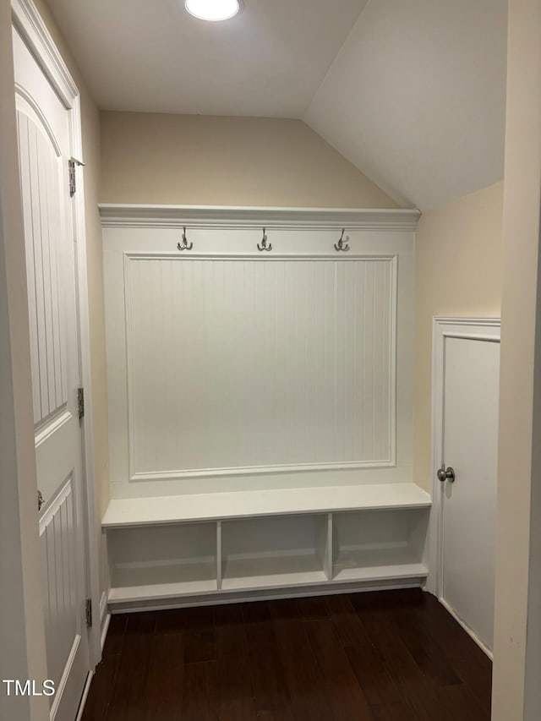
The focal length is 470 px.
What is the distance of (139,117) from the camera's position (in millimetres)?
2473

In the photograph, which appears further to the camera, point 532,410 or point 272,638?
point 272,638

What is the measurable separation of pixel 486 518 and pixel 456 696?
723 millimetres

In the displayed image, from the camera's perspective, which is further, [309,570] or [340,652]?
[309,570]

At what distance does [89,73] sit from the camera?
2.05 metres

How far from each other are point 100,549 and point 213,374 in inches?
40.6

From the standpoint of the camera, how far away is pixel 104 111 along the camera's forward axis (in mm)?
2441

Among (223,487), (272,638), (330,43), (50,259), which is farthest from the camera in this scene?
(223,487)

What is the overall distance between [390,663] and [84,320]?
6.56 feet

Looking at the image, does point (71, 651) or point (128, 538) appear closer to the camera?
point (71, 651)

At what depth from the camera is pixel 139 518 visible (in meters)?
2.35

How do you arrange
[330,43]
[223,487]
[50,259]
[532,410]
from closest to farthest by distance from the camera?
[532,410] → [50,259] → [330,43] → [223,487]

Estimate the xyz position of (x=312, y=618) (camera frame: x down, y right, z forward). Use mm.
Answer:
(1321, 214, 2418)

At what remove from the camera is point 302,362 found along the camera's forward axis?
2.70 m

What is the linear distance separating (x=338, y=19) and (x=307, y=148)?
91cm

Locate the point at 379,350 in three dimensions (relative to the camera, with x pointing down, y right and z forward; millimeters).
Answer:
(-59, 639, 2756)

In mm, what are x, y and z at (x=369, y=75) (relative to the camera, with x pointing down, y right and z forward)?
(-1167, 407, 1934)

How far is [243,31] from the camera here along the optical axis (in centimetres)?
177

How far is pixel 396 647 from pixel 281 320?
1712 mm

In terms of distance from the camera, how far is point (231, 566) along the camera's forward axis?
8.76 ft

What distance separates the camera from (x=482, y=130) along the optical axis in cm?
182

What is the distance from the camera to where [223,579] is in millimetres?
2559

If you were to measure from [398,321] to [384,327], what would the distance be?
9 centimetres
